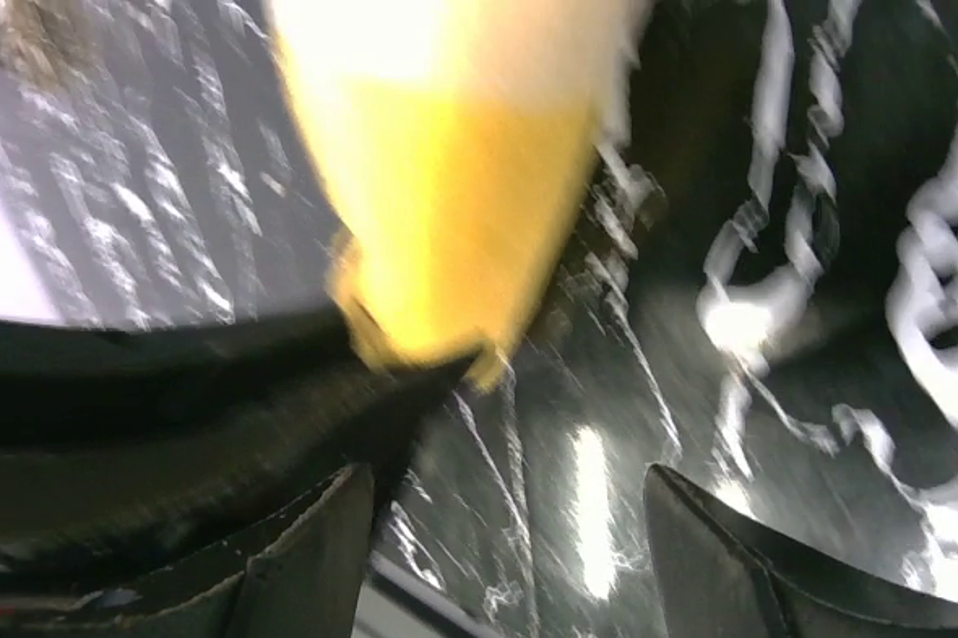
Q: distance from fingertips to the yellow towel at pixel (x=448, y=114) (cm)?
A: 8.2
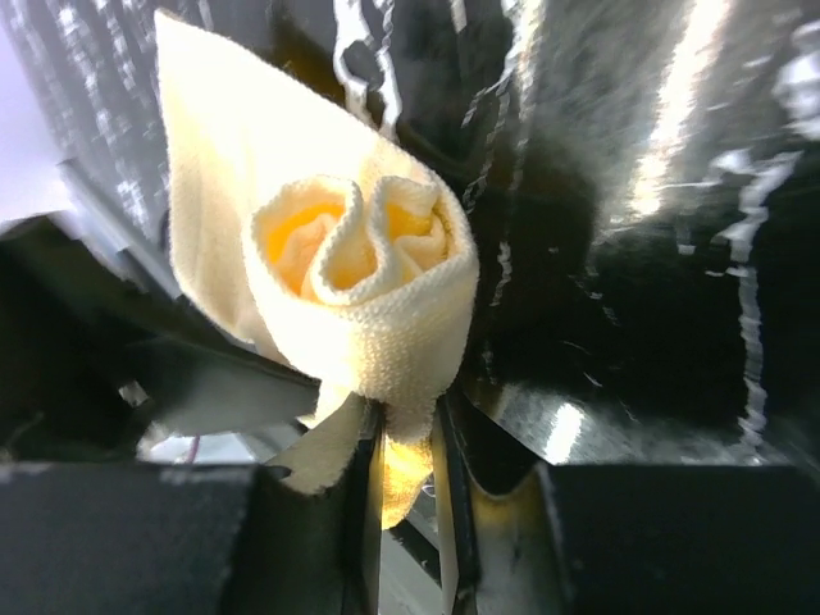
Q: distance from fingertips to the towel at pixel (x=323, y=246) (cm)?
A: 6.1
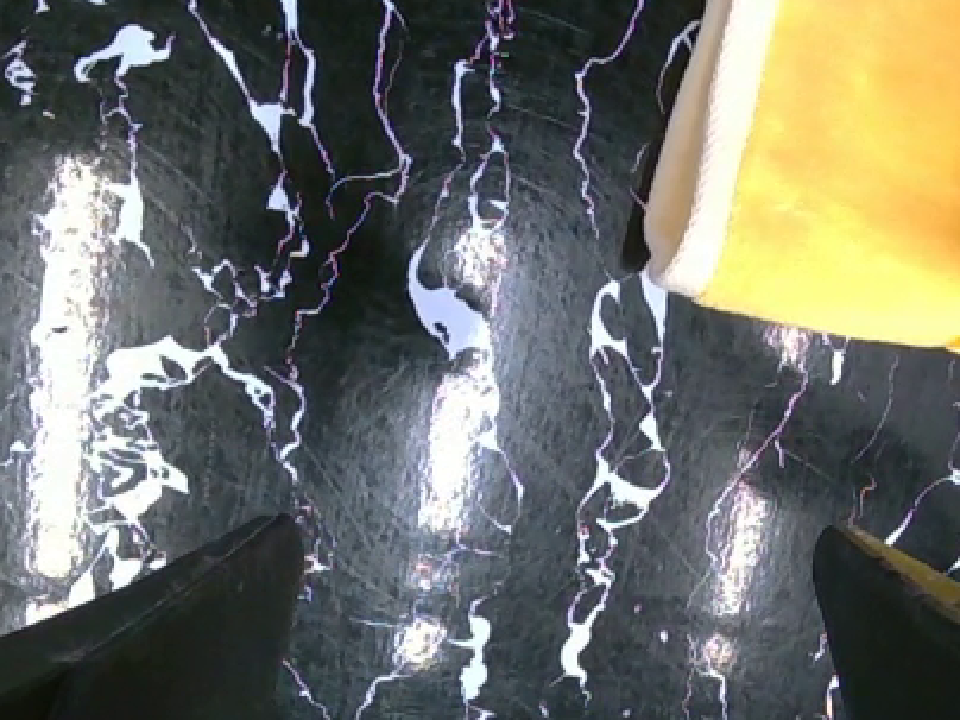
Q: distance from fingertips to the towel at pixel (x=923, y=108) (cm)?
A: 19.7
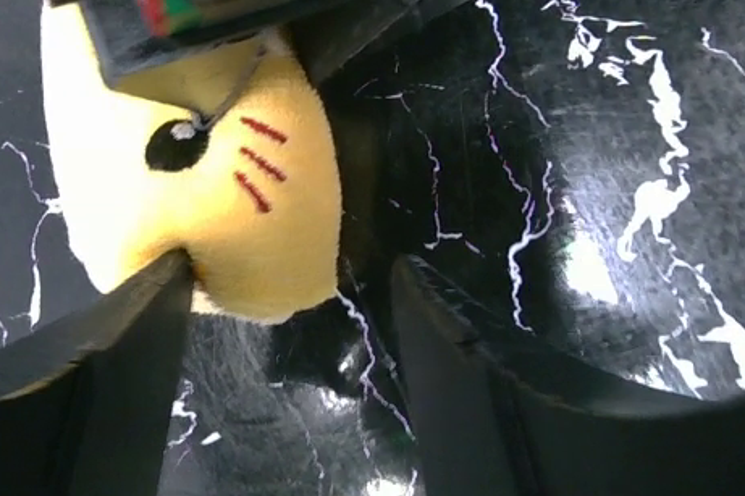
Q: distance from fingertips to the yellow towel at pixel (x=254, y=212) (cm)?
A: 2.2
